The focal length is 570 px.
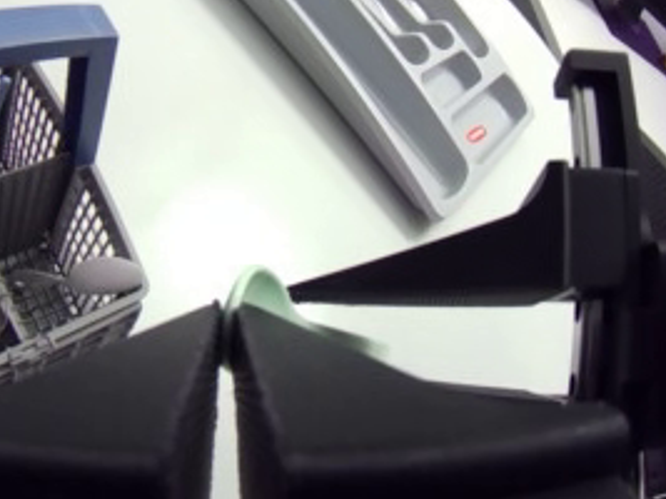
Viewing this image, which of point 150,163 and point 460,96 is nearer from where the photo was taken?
point 150,163

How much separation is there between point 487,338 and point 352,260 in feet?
0.518

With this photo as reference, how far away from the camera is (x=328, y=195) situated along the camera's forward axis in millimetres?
467

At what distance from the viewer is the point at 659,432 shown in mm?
115

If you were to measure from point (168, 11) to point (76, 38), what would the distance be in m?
0.342

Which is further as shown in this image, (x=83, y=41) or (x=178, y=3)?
(x=178, y=3)

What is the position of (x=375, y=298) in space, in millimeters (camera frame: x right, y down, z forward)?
(11, 12, 142)

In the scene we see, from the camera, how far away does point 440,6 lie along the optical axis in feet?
2.154

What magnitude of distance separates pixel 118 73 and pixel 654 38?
1.519m

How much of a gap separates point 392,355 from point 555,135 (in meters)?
0.463

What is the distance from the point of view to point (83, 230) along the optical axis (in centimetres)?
26.7

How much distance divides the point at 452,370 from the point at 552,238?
0.363m

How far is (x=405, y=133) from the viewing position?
552mm

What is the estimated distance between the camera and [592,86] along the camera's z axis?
5.86 inches

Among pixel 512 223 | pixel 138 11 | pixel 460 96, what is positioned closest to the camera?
pixel 512 223

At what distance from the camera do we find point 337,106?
50.3cm

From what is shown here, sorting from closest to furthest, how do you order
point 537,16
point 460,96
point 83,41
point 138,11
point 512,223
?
point 512,223, point 83,41, point 138,11, point 460,96, point 537,16

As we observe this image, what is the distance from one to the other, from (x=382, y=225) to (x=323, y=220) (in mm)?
62

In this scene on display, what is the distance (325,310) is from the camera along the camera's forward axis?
1.387 ft

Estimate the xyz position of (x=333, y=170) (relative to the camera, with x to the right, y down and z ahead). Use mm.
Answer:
(0, -67, 481)

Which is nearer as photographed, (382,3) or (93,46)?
(93,46)

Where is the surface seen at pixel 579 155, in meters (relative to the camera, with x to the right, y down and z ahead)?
(0.072, -0.024, 0.151)

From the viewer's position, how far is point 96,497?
0.126 ft
